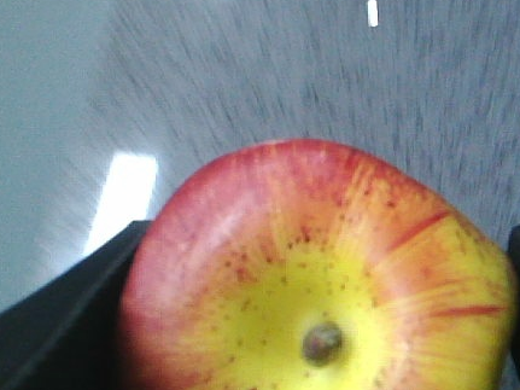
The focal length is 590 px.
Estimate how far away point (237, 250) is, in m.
0.092
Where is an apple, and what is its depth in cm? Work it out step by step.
Pixel: (308, 287)
Edge pixels: (127, 282), (515, 282)
Size in the image = 515 - 127 = 388 px
Physical size ≈ 6.2 cm
Distance from the camera = focal length · physical size / size in the image = 590 · 6.2 / 388 = 9.4 cm
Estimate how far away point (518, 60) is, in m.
0.279
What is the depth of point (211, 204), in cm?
9.6
